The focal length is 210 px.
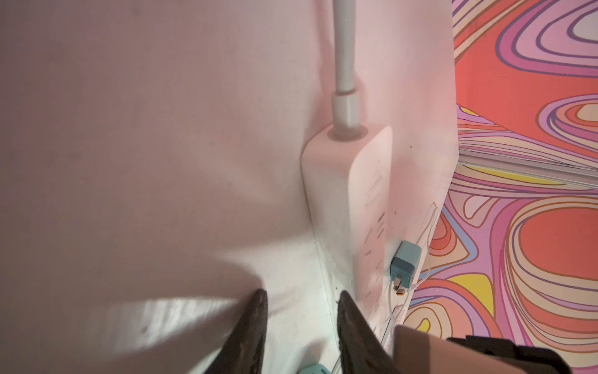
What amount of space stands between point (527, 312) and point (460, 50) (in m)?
0.62

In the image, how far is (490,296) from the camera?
55.7 centimetres

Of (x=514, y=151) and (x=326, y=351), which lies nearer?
(x=326, y=351)

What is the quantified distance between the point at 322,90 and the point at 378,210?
6.3 cm

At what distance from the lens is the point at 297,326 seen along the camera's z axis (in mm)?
132

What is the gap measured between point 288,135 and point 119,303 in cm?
7.0

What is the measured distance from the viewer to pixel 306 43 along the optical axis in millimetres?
77

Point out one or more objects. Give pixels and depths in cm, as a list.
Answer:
- power strip (349,194): 8.2 cm

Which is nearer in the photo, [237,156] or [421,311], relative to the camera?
[237,156]

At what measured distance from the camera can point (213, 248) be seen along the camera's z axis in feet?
0.23

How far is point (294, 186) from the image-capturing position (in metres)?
0.09

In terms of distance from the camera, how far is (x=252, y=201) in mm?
79

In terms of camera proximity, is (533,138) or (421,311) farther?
(421,311)

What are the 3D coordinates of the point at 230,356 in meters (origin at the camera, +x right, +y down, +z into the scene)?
(-0.020, 0.047, 0.060)

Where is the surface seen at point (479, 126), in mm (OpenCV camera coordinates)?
(409, -123, 475)

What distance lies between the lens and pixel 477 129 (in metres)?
0.49

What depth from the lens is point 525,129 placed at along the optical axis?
0.43 m

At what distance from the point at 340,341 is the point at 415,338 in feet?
0.10
